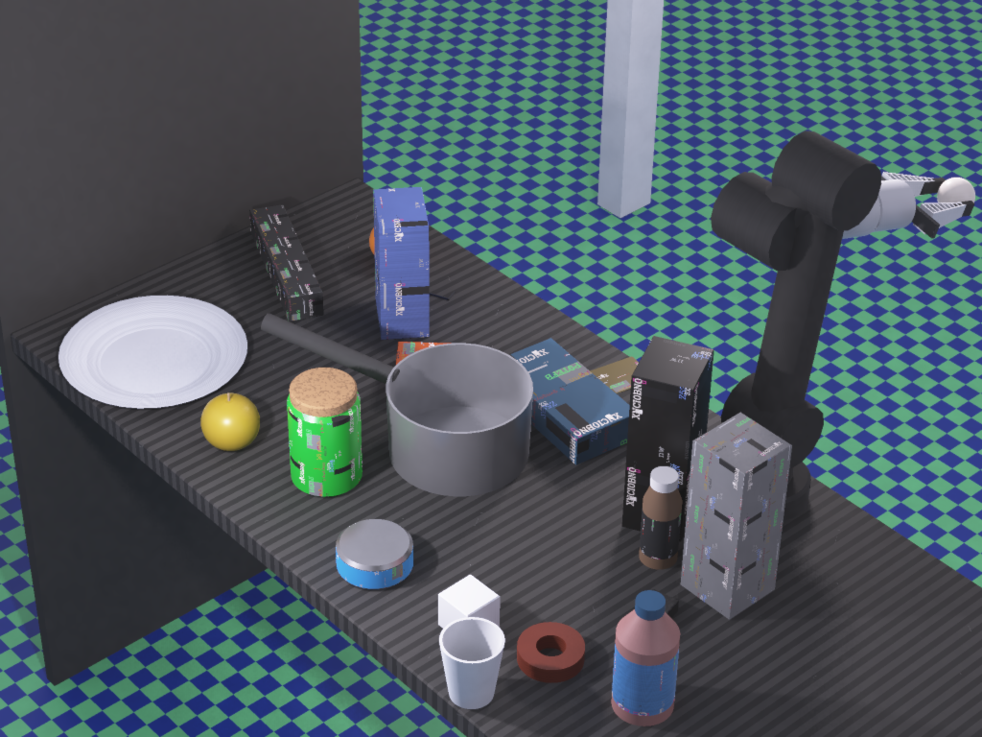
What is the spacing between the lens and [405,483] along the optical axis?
2.618 metres

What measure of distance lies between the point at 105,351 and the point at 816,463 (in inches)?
51.26

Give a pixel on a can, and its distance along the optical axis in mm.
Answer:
(374, 554), 2468 mm

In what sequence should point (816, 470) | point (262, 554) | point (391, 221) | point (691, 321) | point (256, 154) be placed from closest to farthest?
point (262, 554) → point (391, 221) → point (256, 154) → point (816, 470) → point (691, 321)

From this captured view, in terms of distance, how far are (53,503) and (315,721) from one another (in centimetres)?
48.0

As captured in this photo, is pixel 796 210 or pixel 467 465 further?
pixel 467 465

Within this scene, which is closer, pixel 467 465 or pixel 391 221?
pixel 467 465

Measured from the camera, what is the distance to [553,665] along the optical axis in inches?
92.88

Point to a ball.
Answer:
[955, 191]

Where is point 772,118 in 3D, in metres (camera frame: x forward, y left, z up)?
(4.465, -0.555, 0.493)

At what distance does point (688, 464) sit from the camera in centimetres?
247.8

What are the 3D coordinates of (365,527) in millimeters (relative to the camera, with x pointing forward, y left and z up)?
(2503, 138, -176)

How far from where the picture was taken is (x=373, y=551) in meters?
2.472

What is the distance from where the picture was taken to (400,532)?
2498 millimetres

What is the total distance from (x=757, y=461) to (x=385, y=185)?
79.64 inches

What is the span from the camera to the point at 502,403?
2701mm

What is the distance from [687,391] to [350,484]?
0.425 metres

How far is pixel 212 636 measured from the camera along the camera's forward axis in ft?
10.798

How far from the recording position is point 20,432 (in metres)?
2.930
